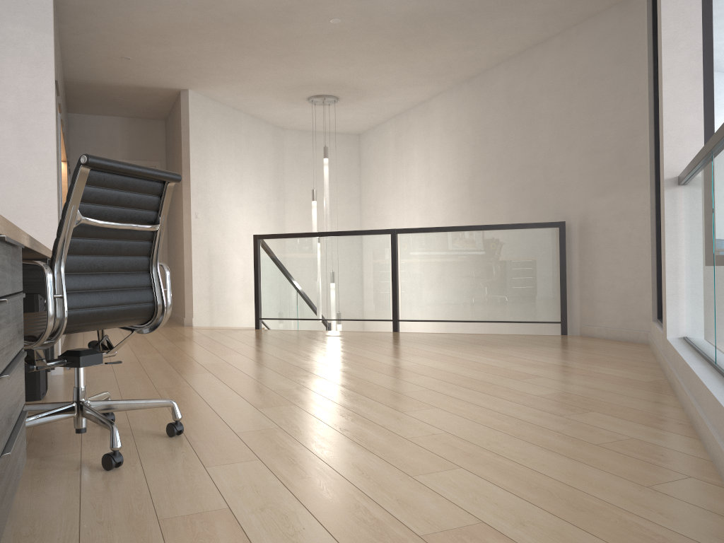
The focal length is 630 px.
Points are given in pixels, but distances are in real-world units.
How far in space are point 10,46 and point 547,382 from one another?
12.2ft

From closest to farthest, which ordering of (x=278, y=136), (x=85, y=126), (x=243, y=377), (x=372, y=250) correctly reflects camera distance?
(x=243, y=377) → (x=372, y=250) → (x=85, y=126) → (x=278, y=136)

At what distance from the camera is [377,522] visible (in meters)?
1.53

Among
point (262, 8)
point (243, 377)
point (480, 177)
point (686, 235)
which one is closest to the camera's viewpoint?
point (686, 235)

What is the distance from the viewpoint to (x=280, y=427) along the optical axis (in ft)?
8.15

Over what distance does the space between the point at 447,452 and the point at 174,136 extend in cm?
662

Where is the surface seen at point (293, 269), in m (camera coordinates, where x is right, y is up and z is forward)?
(-0.71, 0.03, 6.49)

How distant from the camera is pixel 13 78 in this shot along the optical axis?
12.5 ft

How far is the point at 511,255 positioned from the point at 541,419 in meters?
3.31

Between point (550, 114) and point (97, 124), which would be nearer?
point (550, 114)

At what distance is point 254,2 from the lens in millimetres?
4858

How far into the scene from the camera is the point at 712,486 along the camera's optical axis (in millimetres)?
1734

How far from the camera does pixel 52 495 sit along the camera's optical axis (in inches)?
69.4

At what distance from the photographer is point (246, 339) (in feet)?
18.8

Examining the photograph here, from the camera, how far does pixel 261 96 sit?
24.6ft

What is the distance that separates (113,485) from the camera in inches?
72.5

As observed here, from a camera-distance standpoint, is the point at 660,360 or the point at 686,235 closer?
the point at 686,235

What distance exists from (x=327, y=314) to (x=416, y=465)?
174 inches

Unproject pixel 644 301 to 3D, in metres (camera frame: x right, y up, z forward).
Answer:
(2.18, -0.23, 4.84)

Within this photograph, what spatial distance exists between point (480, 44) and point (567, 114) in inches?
42.3

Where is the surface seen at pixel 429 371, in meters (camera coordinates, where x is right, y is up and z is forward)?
(0.40, -0.60, 3.74)

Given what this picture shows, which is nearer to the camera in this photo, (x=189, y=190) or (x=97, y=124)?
(x=189, y=190)

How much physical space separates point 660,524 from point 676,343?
2.01 m
